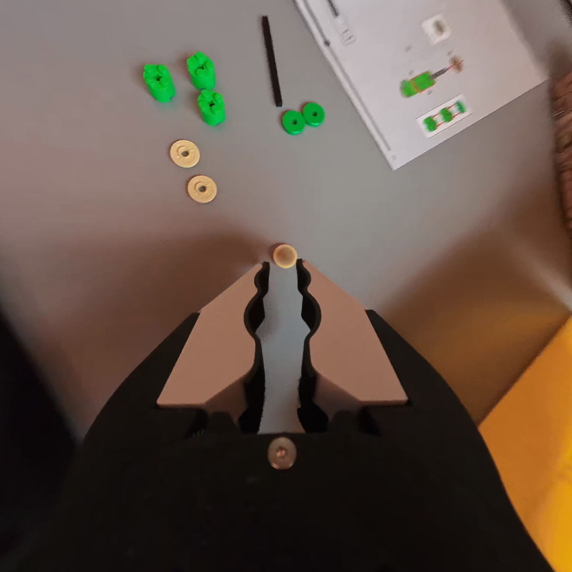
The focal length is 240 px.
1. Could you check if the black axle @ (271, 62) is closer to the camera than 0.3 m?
Yes.
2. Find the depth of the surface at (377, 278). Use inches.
6.9
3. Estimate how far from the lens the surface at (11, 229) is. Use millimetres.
137
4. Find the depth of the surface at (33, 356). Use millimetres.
136
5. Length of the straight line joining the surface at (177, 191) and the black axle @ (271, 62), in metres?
0.112
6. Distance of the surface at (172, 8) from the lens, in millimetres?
159
